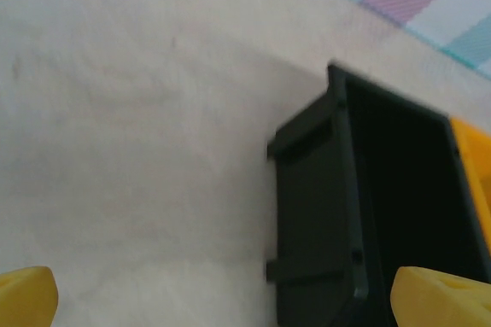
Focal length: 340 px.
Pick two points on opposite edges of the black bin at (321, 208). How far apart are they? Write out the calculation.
True size ≈ 13.5 cm
Opposite edges: (277, 213), (481, 213)
Size in pixels = 481 - 277 = 204 px
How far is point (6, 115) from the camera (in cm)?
18.9
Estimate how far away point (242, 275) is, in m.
0.217
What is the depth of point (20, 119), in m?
0.192
